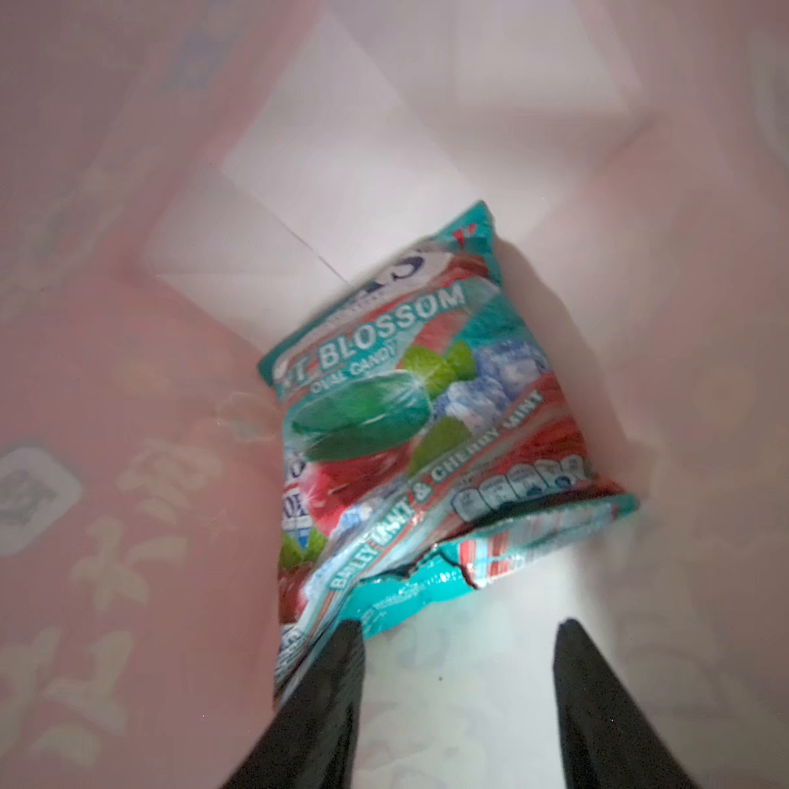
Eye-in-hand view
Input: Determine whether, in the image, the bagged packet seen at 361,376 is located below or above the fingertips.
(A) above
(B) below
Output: A
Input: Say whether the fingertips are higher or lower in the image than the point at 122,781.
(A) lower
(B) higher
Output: B
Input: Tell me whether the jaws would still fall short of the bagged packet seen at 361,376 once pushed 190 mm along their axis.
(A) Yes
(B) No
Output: B
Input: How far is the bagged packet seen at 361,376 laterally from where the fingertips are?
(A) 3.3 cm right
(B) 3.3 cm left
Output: B
